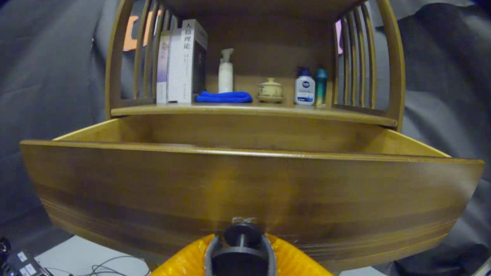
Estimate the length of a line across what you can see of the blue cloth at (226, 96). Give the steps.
Physical size: about 14.1 cm
Opposite edges: (196, 96), (251, 96)
Size in the image = 251 - 196 = 55 px
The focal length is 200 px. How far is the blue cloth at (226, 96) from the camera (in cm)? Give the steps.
Distance from the camera = focal length * physical size / size in the image = 200 * 14.1 / 55 = 51.3 cm
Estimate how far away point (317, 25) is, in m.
0.524
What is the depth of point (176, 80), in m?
0.469
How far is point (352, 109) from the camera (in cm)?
46.5
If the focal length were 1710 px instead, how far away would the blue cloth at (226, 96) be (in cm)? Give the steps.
Distance from the camera = focal length * physical size / size in the image = 1710 * 14.1 / 55 = 438.4 cm
